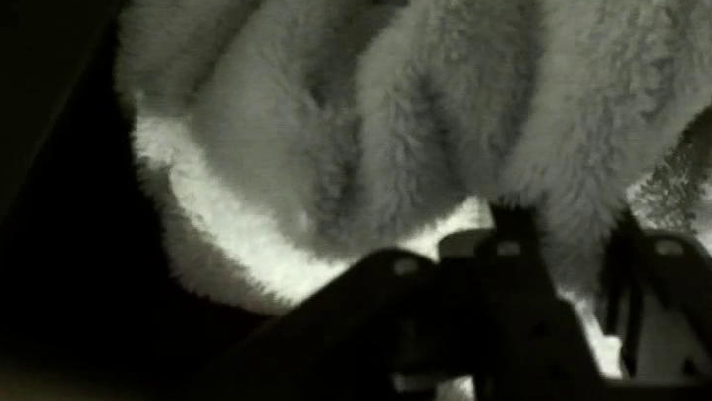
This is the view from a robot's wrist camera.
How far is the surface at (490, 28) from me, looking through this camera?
13.0 cm
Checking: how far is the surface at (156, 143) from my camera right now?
15.7 cm
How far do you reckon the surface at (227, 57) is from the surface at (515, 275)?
7.2 cm
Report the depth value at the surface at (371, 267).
12.1 cm
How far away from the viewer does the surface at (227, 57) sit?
14.6 cm
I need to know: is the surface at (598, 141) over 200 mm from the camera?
No
